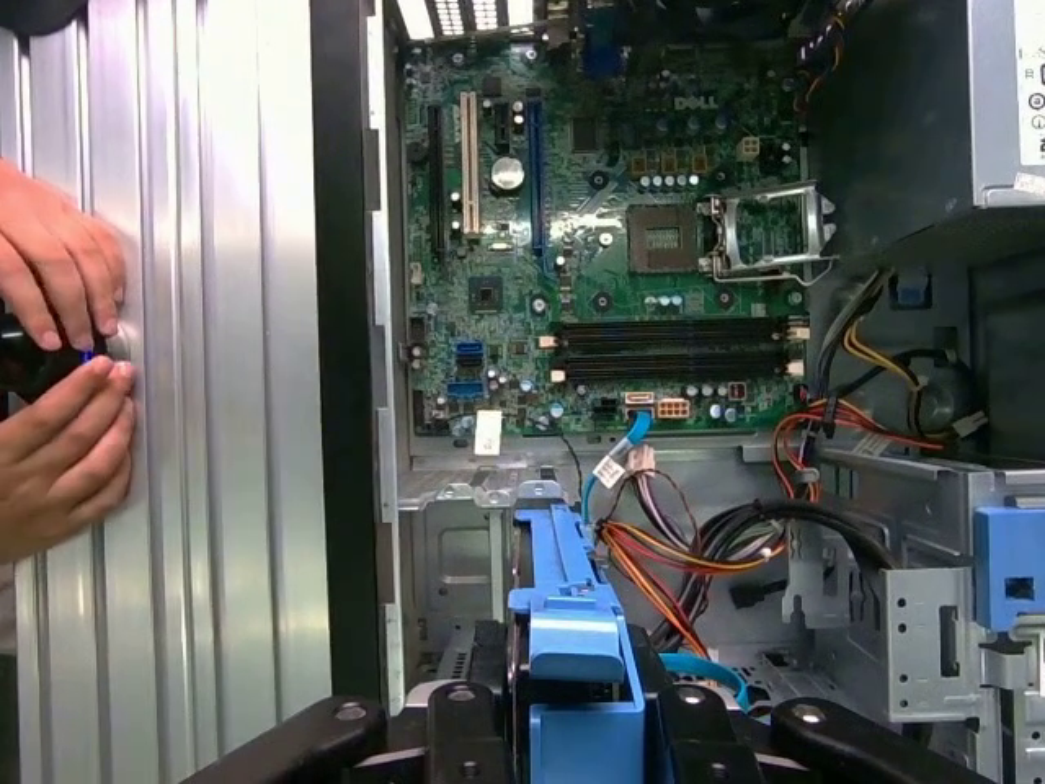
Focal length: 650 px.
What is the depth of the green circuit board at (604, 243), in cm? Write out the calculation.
True size ≈ 21.7 cm
Edge pixels: (603, 79), (607, 428)
Size in pixels = sqrt((607 - 603)^2 + (428 - 79)^2) = 349 px
Distance from the camera = focal length * true size / size in pixels = 650 * 21.7 / 349 = 40.4 cm
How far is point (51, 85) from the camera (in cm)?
42.1
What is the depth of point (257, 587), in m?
0.421
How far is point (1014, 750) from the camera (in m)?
0.255
